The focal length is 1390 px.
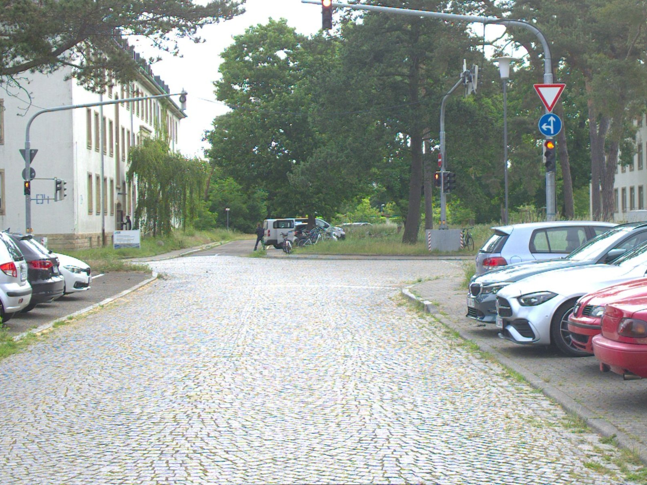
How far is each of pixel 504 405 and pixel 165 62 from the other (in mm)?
27109

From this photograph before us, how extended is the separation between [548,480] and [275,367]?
6.25 metres

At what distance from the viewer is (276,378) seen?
44.0 feet

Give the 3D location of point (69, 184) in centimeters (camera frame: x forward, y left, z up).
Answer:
(6880, 1260, 285)

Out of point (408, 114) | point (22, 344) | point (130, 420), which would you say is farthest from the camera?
point (408, 114)

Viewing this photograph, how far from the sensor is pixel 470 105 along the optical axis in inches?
2391

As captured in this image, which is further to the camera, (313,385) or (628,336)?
(313,385)

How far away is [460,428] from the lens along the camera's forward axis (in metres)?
10.4

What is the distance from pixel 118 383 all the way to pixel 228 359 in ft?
8.06

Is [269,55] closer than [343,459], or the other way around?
[343,459]

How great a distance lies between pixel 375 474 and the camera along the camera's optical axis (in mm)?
8453

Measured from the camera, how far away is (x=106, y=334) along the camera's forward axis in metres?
19.2

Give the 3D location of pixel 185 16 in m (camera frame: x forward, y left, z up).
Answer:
(40.37, 4.01, 6.54)

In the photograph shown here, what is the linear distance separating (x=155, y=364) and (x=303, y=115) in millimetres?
60568

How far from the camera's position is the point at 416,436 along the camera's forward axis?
9.87 meters

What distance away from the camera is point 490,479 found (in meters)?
8.40

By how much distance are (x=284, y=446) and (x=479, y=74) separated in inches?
1710

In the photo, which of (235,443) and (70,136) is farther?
(70,136)

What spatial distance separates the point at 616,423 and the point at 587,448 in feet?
3.01

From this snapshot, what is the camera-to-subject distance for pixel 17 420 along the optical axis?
35.8 ft

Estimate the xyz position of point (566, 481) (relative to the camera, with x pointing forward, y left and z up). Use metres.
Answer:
(8.45, -1.48, -1.45)

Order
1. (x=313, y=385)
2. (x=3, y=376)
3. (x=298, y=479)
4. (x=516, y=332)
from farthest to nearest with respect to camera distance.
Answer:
(x=516, y=332), (x=3, y=376), (x=313, y=385), (x=298, y=479)

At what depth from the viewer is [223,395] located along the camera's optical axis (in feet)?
39.5
